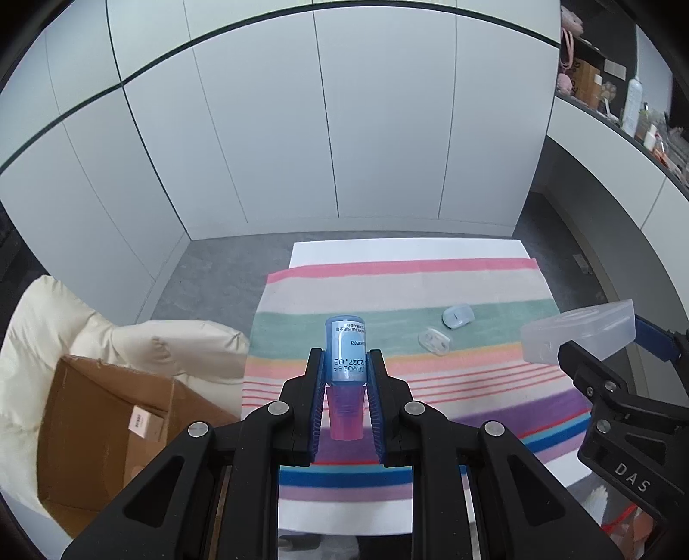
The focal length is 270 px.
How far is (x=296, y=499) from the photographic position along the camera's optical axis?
27.4 centimetres

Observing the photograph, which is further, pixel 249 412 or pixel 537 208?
pixel 537 208

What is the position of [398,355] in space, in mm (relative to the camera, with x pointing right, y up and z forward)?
(87, -99, 399)

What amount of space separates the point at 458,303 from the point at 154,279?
1.32m

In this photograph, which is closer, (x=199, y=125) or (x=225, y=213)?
(x=199, y=125)

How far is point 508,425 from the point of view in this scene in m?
0.30

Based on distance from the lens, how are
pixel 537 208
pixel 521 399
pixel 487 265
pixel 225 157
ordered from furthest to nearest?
pixel 537 208
pixel 225 157
pixel 487 265
pixel 521 399

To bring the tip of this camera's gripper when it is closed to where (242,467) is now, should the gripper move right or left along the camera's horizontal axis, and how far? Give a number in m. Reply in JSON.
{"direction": "left", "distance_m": 0.024}

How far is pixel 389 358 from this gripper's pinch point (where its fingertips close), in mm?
285

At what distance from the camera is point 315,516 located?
0.26 m

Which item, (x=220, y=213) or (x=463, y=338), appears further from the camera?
(x=220, y=213)

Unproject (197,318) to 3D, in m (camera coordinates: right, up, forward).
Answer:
(-0.645, -0.118, 1.040)

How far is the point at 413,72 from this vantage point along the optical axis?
2.128ft

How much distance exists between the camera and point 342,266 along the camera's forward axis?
52.1 cm

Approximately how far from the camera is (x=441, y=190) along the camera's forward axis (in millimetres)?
1039

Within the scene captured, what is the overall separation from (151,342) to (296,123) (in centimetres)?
88.5

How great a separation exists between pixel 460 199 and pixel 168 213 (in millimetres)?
1470

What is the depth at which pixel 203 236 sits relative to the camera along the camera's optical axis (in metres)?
1.35

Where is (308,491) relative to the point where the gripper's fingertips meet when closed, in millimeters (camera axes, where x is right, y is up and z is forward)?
(-47, -237, 151)

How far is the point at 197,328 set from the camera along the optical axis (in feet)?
1.23

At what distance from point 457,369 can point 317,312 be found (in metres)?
0.25

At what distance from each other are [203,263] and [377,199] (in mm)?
929

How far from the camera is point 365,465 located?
30.2cm

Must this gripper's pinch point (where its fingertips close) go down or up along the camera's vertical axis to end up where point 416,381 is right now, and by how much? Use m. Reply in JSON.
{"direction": "down", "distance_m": 0.101}

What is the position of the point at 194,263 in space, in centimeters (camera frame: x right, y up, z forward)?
(-79.1, 14.8, 125.0)

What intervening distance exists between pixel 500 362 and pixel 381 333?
0.21 m

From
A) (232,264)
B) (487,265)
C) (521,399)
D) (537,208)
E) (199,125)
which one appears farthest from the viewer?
(537,208)
